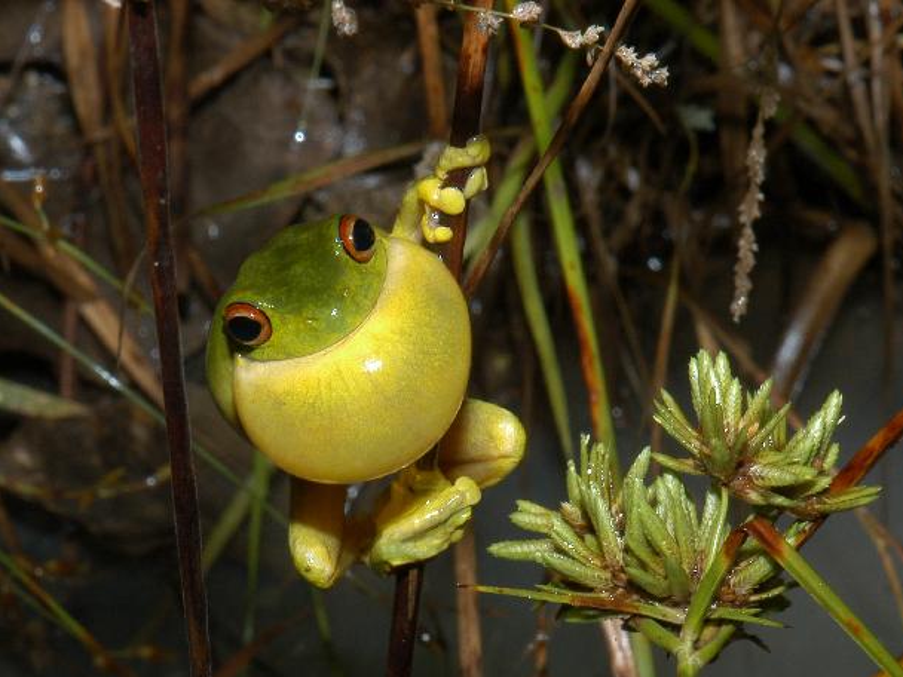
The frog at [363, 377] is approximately 2 cm in width.
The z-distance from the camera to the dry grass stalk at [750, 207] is 16 cm.
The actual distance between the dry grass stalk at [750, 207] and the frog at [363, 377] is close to 5 cm.
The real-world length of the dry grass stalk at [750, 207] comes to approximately 2 cm.
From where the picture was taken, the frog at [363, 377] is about 12 cm away.
